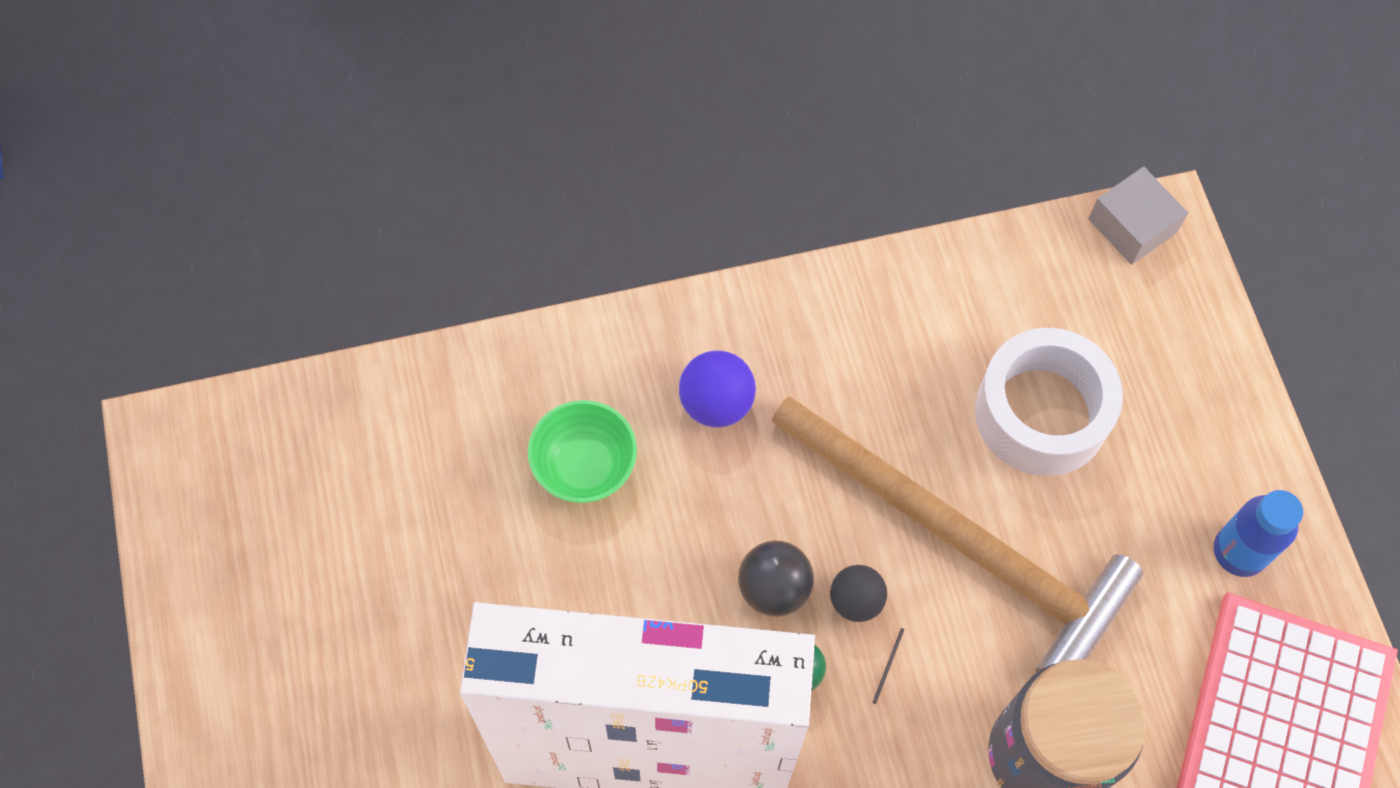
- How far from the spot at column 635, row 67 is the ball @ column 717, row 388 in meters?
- It's about 1.32m.
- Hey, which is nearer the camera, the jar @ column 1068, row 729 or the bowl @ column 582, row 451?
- The nearer one is the jar.
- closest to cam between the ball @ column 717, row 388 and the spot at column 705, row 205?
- The ball @ column 717, row 388.
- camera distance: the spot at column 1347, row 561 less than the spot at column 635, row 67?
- yes
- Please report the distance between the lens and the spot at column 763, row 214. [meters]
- That's 2.41m.
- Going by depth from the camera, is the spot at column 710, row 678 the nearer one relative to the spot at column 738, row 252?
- yes
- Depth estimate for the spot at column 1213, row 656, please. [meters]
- 1.25m, roughly.
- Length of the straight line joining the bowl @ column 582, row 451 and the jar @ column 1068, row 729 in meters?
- Looks like 0.43m.
